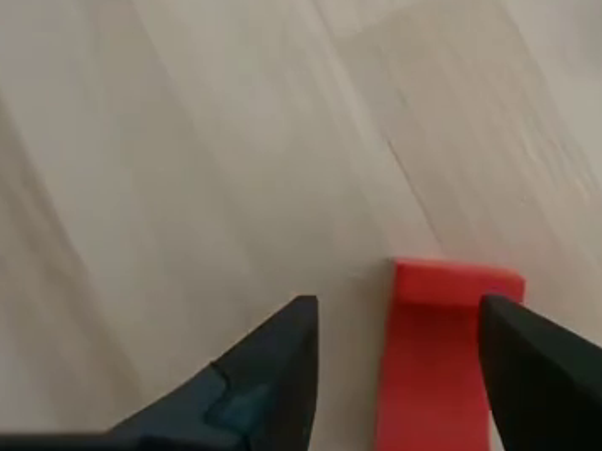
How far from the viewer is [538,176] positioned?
145mm

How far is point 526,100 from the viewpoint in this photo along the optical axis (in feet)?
0.479

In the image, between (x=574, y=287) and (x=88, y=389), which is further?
(x=88, y=389)

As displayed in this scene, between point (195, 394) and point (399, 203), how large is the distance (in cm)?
9.7

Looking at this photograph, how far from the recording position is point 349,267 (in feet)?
0.502

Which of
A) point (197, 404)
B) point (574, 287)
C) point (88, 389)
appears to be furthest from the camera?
point (88, 389)

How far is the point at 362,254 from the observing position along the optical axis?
0.152 metres

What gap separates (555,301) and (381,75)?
7.9 centimetres

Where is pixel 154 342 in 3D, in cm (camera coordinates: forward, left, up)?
(16.1, 4.1, -3.3)

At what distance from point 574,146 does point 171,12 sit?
120 millimetres

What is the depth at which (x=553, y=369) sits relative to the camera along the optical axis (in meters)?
0.076

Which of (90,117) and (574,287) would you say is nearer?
(574,287)

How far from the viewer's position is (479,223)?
148 mm

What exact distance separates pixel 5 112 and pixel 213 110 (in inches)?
2.44

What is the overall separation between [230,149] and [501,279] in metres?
0.082

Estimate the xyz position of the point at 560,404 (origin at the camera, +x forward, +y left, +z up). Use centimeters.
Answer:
(7.5, -3.7, -2.6)

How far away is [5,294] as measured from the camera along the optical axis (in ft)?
0.551

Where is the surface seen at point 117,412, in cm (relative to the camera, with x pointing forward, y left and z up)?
(16.3, 5.2, -5.4)

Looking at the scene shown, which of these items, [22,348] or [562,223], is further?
[22,348]

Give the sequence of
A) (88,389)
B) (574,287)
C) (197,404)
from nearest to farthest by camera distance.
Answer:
(197,404), (574,287), (88,389)

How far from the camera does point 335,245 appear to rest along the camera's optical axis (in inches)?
6.04

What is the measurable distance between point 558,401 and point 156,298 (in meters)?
0.116

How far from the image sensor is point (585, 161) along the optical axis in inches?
5.64
